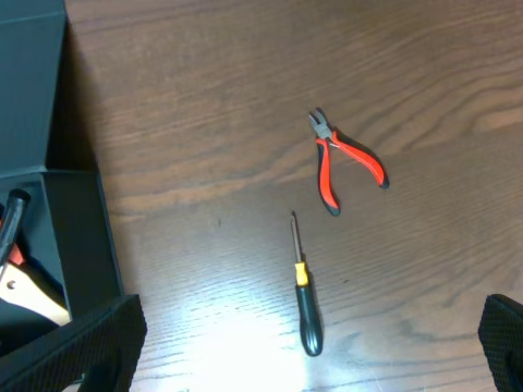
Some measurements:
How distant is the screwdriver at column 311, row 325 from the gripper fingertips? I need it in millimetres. about 293 millimetres
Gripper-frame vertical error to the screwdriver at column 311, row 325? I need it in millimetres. 206 millimetres down
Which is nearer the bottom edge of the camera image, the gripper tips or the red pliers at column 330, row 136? the gripper tips
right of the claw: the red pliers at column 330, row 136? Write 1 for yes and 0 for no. 1
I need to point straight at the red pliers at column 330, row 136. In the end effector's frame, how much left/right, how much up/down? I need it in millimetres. 20 millimetres right / 26 millimetres down
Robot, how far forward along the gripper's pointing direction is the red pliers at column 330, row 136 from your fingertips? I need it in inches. about 11.2 inches
